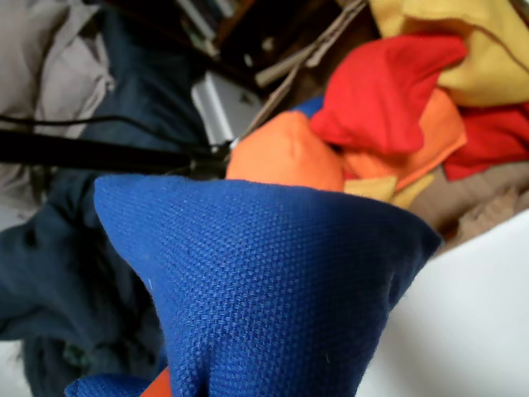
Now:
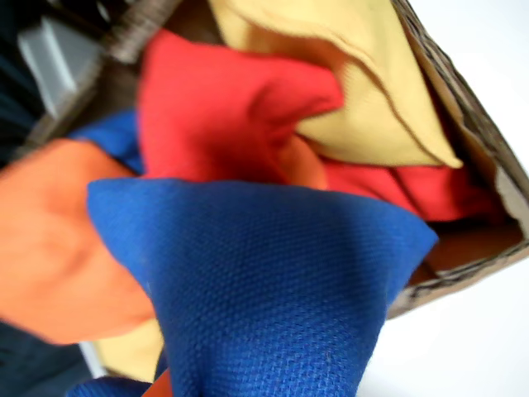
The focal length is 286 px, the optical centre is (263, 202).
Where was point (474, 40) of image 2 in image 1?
out of view
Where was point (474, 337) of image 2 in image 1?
out of view
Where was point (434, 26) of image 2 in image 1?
out of view
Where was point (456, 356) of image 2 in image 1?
out of view
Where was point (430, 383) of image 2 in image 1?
out of view
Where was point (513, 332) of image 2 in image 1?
out of view
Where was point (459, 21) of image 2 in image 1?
out of view
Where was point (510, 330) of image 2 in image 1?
out of view
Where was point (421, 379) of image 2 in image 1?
out of view
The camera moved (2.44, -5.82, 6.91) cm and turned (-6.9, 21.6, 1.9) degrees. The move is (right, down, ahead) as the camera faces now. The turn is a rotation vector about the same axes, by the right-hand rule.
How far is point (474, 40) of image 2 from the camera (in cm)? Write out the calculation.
In image 1: out of view, so can't triangulate
Depth ≈ 17.2 cm
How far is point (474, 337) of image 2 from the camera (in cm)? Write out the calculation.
In image 1: out of view, so can't triangulate
Depth ≈ 20.1 cm
